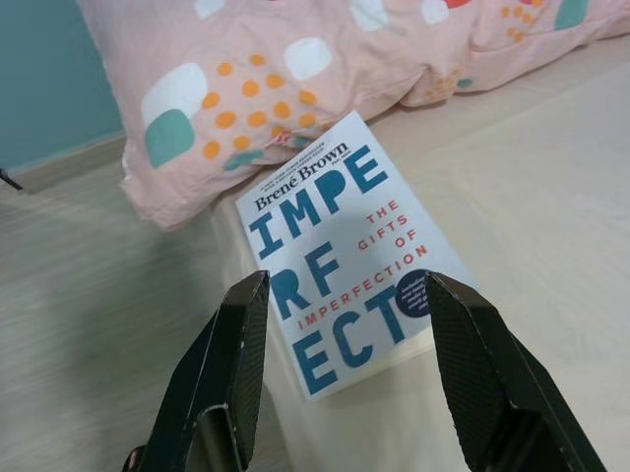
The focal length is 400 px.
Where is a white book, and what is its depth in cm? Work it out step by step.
Position in the image: (339, 246)
Opposite edges: (273, 311), (422, 207)
Apparent size = √((422 − 273)² + (311 − 207)²) = 182 px
True size ≈ 14.4 cm
Depth = focal length × true size ÷ apparent size = 400 × 14.4 ÷ 182 = 31.6 cm
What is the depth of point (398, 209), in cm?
30.8
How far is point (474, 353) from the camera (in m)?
0.080
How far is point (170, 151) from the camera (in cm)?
33.9
